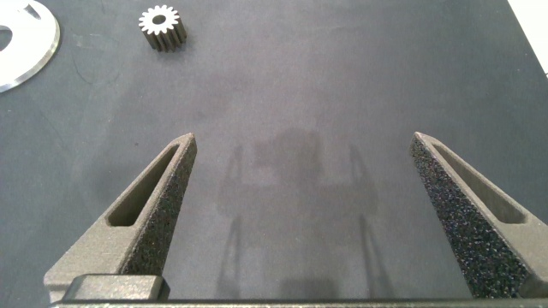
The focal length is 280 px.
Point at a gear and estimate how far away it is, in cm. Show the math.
Pixel: (160, 25)
Edges: (147, 38), (180, 18)
Span in pixels = √((180 − 147)² + (38 − 18)²) = 39 px
Actual span ≈ 4.0 cm
Depth = focal length × actual span / span in pixels = 280 × 4.0 / 39 = 28.7 cm
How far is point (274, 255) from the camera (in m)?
0.221
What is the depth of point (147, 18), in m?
0.287
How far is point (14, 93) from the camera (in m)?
0.285
